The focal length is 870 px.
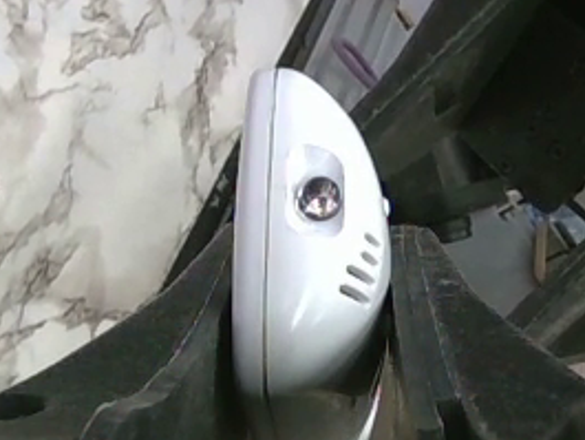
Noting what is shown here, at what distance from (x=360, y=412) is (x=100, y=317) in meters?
0.338

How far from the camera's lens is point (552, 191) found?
23.2cm

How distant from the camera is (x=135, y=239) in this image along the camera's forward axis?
0.476 m

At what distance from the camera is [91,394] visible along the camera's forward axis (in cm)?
8.2

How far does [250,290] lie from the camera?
0.103 meters

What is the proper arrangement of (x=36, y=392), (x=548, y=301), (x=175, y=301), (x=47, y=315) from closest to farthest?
(x=36, y=392), (x=175, y=301), (x=548, y=301), (x=47, y=315)

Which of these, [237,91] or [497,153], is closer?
[497,153]

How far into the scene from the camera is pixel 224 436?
107mm

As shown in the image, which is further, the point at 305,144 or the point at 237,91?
the point at 237,91

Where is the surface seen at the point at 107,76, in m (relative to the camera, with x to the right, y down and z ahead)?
(-0.103, -0.081, 0.489)

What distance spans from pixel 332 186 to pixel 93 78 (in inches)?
15.63

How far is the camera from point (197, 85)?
1.805 ft

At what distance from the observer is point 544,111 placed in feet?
0.740

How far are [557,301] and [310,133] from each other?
8.8 centimetres

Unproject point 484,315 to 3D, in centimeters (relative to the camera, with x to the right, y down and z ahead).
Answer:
(2.2, 1.1, 10.1)

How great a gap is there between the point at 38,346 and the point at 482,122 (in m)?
0.256

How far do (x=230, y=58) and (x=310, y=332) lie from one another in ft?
1.641

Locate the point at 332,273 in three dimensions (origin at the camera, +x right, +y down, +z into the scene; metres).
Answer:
(0.005, 0.006, 0.104)

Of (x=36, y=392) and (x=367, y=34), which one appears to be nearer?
(x=36, y=392)

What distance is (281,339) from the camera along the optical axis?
10.3 centimetres

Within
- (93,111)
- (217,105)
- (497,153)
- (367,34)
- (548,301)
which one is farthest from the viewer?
(367,34)

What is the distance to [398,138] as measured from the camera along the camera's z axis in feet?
0.661

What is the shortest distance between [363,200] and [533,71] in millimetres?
133
